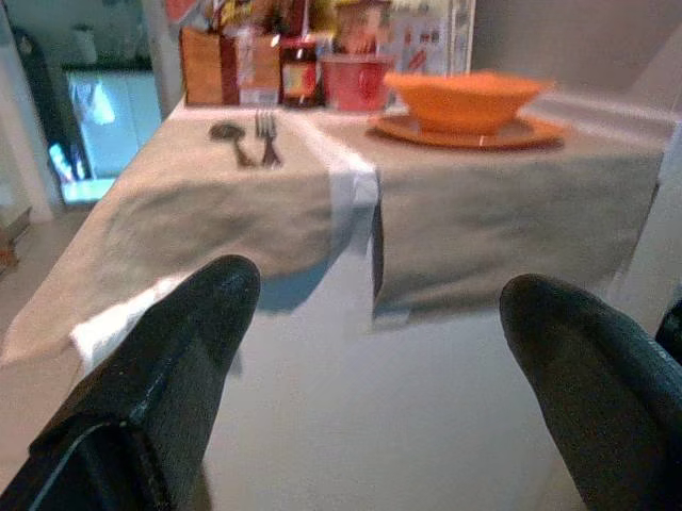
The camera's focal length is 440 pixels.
From the camera, how far is point (330, 166)?
=> Around 39.7cm.
Tell me how far it is between point (315, 152) and point (605, 236).
=> Around 36.0cm.
Estimate depth: point (605, 236).
=> Around 51.3cm.
How far apart are point (345, 15) and point (330, 166) in real space, point to point?
=> Around 39.6cm.
i need the depth for point (431, 72)
=> Around 72.7cm.
how far apart point (431, 72) and point (326, 383)
=> Around 53.6cm.
